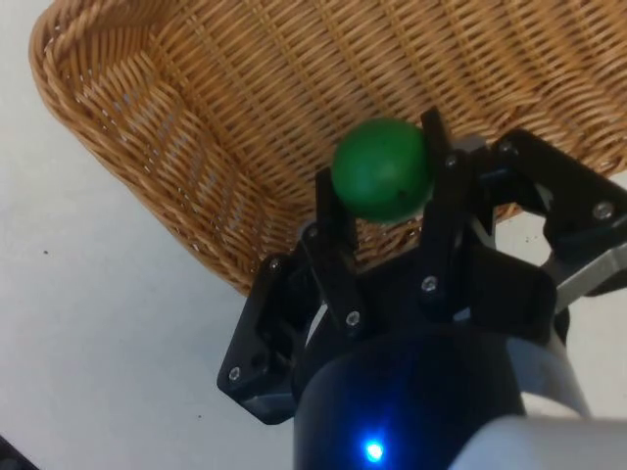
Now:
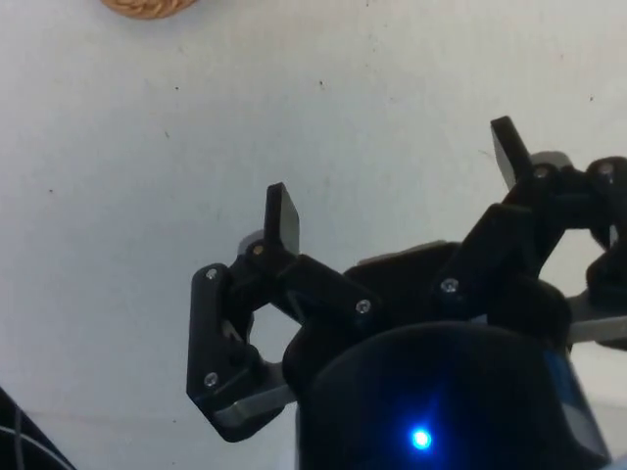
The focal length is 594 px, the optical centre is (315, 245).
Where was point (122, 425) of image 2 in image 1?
out of view
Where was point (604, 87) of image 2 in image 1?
out of view
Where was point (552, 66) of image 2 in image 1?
out of view
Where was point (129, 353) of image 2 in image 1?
out of view
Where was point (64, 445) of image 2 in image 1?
out of view
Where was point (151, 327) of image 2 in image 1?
out of view
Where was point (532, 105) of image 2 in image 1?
out of view
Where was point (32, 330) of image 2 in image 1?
out of view
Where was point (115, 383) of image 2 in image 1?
out of view
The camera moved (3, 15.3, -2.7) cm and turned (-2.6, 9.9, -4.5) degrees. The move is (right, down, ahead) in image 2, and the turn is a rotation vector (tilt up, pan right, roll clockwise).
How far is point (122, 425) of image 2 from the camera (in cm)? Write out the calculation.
In image 1: out of view, so can't triangulate
Depth ≈ 70.1 cm
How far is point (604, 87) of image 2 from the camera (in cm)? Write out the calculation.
In image 1: out of view, so can't triangulate
Depth ≈ 45.4 cm
